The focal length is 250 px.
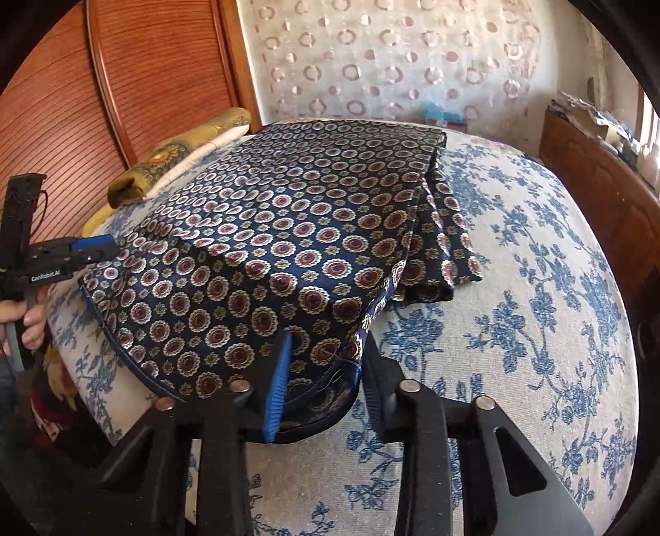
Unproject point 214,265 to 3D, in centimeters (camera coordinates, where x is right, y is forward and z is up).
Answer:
(-7.2, 15.5, 0.5)

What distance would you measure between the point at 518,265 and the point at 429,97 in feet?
6.50

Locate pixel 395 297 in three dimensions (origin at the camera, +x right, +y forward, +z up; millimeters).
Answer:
(39, 136, -14)

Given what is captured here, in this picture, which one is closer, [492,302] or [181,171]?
[492,302]

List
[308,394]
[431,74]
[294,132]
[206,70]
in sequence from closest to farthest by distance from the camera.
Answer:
[308,394] → [294,132] → [206,70] → [431,74]

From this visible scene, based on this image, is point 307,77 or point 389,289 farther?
point 307,77

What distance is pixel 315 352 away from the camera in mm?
115

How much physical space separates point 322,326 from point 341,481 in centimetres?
7.6

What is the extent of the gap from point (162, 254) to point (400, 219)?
178 millimetres

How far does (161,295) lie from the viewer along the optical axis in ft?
0.48

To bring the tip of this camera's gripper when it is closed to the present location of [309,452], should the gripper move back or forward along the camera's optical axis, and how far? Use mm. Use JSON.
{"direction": "back", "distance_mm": 36}

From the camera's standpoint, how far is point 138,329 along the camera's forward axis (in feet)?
0.44

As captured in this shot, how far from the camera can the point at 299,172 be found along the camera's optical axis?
0.23 meters

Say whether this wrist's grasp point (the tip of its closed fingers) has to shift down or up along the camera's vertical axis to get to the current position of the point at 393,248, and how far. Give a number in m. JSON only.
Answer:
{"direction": "up", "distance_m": 0.050}

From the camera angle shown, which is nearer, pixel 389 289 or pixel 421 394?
pixel 421 394

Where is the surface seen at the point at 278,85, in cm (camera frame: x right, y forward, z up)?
(-41.0, 174.3, 164.6)

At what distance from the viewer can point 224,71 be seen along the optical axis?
90.7 cm

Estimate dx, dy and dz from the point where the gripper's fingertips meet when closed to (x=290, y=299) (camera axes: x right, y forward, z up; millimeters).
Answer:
(-19, 2, 23)

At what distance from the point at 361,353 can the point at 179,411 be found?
0.07 m

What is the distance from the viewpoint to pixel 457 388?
0.338 feet

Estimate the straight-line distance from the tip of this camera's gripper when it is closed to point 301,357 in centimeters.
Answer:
1.9

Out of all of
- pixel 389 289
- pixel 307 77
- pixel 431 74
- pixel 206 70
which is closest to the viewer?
pixel 389 289

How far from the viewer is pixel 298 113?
6.299 ft

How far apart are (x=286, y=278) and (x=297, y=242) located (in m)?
0.03

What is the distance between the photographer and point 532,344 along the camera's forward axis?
0.353 ft

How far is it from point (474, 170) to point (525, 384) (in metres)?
0.25

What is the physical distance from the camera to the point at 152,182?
289 mm
